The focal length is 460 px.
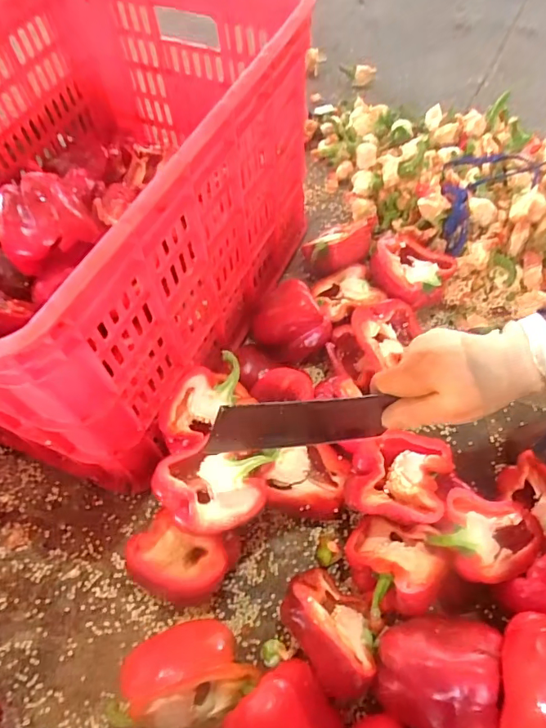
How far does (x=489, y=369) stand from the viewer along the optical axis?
1.107 ft

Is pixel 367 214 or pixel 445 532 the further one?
pixel 367 214

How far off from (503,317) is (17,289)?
61.3cm

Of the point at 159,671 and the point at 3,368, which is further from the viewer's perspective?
the point at 159,671

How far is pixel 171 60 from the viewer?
66.2cm

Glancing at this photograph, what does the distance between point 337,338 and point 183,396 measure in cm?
22.6

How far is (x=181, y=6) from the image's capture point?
603mm

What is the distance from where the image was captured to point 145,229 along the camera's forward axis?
374mm

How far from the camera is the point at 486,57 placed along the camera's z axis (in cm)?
107.2

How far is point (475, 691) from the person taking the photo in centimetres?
34.2

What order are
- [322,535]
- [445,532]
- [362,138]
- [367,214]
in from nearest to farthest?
[445,532]
[322,535]
[367,214]
[362,138]

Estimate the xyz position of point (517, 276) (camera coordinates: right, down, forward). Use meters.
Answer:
(0.344, -0.117, 0.645)

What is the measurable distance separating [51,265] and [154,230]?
0.645 feet

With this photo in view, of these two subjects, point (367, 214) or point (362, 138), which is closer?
point (367, 214)

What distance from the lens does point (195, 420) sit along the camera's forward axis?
0.490 meters

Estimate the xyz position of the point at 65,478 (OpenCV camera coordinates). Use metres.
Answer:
(-0.244, 0.140, 0.556)

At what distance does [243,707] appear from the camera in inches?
14.16

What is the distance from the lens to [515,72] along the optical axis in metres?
1.095

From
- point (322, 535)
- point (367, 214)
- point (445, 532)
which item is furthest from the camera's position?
point (367, 214)

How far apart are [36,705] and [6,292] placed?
0.432m

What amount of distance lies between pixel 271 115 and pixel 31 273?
1.001ft

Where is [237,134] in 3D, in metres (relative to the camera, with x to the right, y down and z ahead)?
(-0.031, -0.213, 0.472)

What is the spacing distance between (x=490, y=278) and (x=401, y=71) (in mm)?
612
